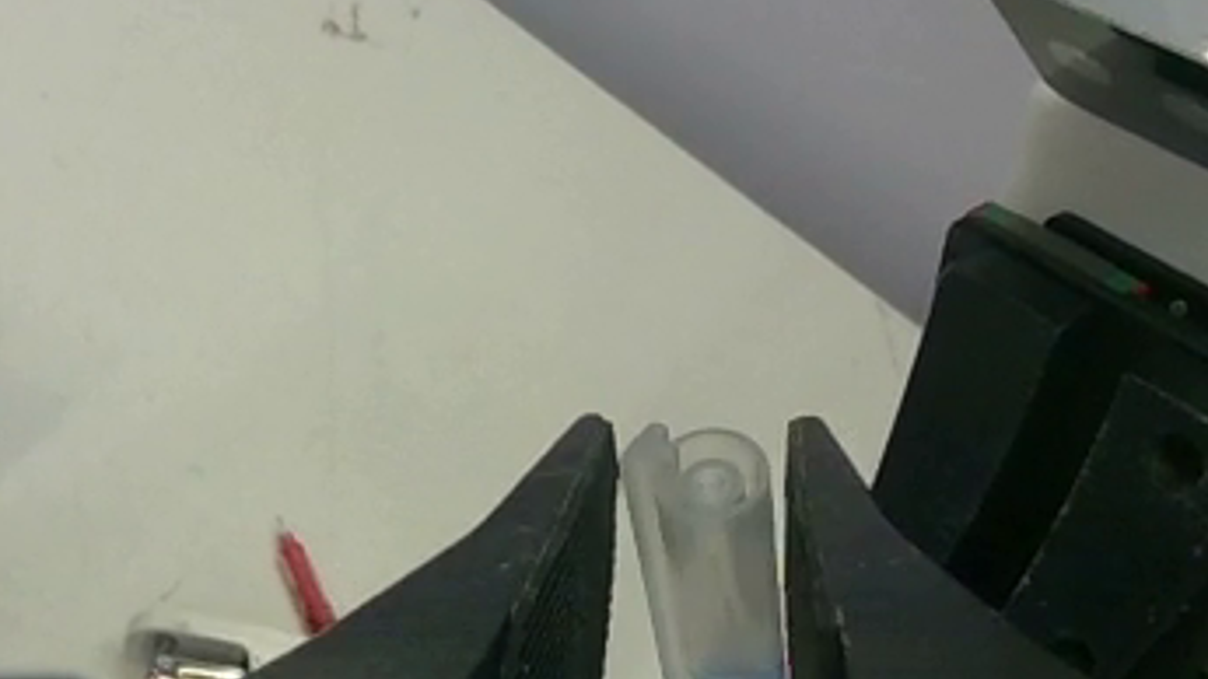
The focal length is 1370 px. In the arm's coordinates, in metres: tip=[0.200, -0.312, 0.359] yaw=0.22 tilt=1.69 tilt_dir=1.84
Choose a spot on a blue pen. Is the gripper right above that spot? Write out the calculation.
Blue pen: pixel (695, 491)
Going straight down, the gripper lands: below the picture
Error right in the picture ≈ -0.005 m
Error up in the picture ≈ -0.009 m, after correcting for the viewing angle (in raw pixels, the point is above the landing spot)
Picture right, in the arm's axes = (cos(yaw), sin(yaw)) = (cos(0.22), sin(0.22)) = (0.976, 0.218)
Picture up, in the arm's axes = (-sin(yaw), cos(yaw)) = (-0.218, 0.976)
Move = error right × picture right + error up × picture up = -0.005 × (0.976, 0.218) + (-0.009) × (-0.218, 0.976) = (-0.003, -0.010) m
New position = tip + move = (0.200, -0.312) + (-0.003, -0.010) = (0.197, -0.322) m
Distance to move = √((-0.003)² + (-0.010)²) = 0.010 m
Lined up (within 0.02 m)? 0.010 < 0.02, so yes
